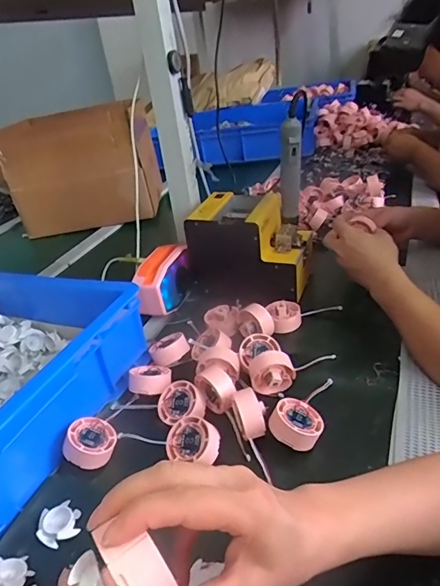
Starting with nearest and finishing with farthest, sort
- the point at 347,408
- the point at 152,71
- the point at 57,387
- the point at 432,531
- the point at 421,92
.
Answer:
the point at 432,531
the point at 57,387
the point at 347,408
the point at 152,71
the point at 421,92

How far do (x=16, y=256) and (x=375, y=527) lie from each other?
45.63 inches

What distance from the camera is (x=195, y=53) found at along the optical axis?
97.65 inches

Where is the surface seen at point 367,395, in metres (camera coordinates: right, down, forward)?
(0.174, 0.121, 0.522)

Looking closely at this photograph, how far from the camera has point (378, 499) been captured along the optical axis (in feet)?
1.00

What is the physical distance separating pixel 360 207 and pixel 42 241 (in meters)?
0.80

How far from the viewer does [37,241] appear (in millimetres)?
1167

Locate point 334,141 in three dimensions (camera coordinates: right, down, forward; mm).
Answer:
(354, -468, 1368)

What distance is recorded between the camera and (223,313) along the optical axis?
662 mm

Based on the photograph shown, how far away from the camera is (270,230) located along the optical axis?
0.75 metres

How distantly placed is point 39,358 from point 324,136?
1.12 m

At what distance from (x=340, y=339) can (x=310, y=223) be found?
1.089ft

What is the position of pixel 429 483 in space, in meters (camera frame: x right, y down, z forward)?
(0.155, 0.141, 0.328)

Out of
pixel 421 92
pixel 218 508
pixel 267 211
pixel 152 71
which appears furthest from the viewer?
pixel 421 92

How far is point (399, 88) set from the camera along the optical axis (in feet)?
4.73

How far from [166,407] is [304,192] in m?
0.62

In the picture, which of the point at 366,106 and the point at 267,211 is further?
the point at 366,106

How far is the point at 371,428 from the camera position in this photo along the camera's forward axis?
19.18 inches

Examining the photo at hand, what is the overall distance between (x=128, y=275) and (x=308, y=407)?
0.41 metres

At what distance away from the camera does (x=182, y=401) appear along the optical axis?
20.51 inches

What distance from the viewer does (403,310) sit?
54.6cm

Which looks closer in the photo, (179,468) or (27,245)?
(179,468)

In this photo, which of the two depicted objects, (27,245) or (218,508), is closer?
(218,508)
